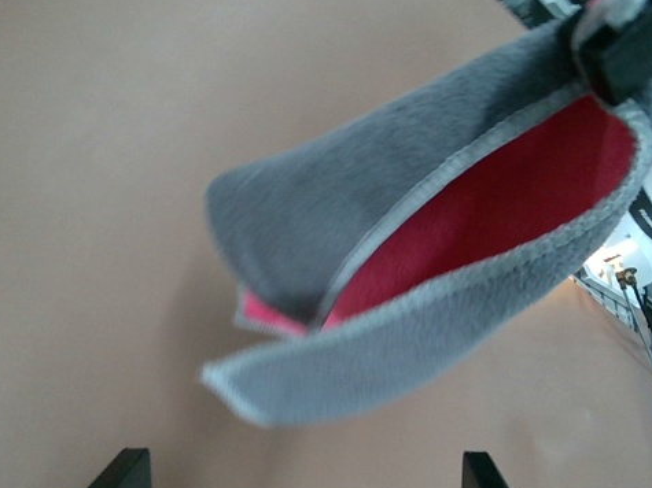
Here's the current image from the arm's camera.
[request] Tell me how far into the scene the point at (x=500, y=70) sits, measured from the camera. I need it in centimeters.
[reply] 15.3 centimetres
[request] Compute the depth of the point at (x=504, y=136) in camera coordinates. I need it in centimeters.
[reply] 15.2 centimetres
[request] what is distance of the point at (x=492, y=115) to the camera
I need it in centimeters.
[reply] 15.3 centimetres
[request] the depth at the point at (x=584, y=479), in centimeters?
[reply] 61.8 centimetres
[request] Work out how much farther the point at (x=221, y=342) lies from the camera than the point at (x=455, y=320) does. I need it in centimeters.
[reply] 27.1 centimetres
